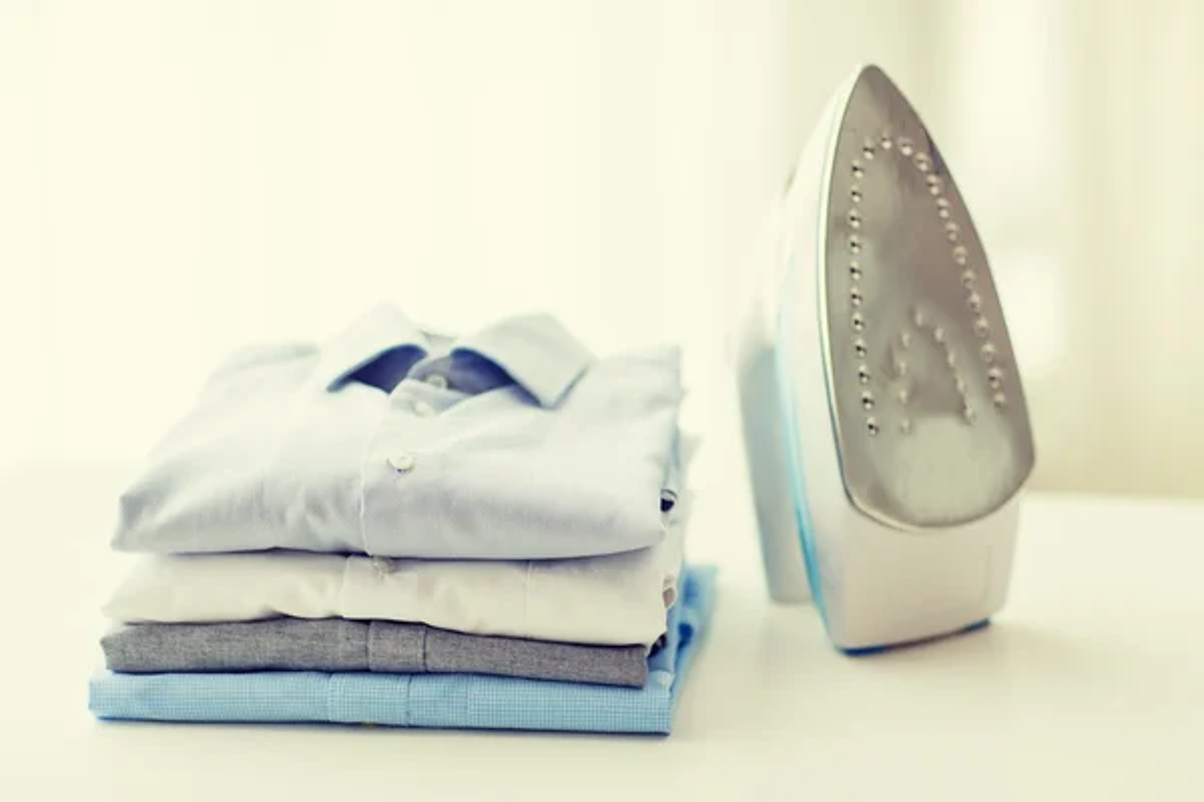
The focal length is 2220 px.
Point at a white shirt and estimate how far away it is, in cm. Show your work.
Pixel: (418, 592)
Endpoints: (117, 588), (675, 592)
Size in pixels = √((675 - 117)² + (592 - 588)²) = 558 px
Real size ≈ 25.3 cm
Distance = focal length · real size / size in pixels = 2220 · 25.3 / 558 = 100.7 cm
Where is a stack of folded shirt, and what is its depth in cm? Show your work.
Pixel: (416, 536)
Endpoints: (121, 584), (687, 512)
Size in pixels = √((687 - 121)² + (584 - 512)²) = 571 px
Real size ≈ 26.1 cm
Distance = focal length · real size / size in pixels = 2220 · 26.1 / 571 = 101.5 cm
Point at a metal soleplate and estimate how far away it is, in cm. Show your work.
Pixel: (912, 327)
Endpoints: (867, 71), (948, 524)
Size in pixels = √((948 - 867)² + (524 - 71)²) = 460 px
Real size ≈ 22.8 cm
Distance = focal length · real size / size in pixels = 2220 · 22.8 / 460 = 110.0 cm
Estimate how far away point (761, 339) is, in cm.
117.2
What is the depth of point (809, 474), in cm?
109.0
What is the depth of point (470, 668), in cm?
101.3
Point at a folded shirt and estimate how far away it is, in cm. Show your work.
Pixel: (420, 694)
Endpoints: (89, 706), (685, 676)
Size in pixels = √((685 - 89)² + (706 - 676)²) = 597 px
Real size ≈ 27.2 cm
Distance = focal length · real size / size in pixels = 2220 · 27.2 / 597 = 101.1 cm
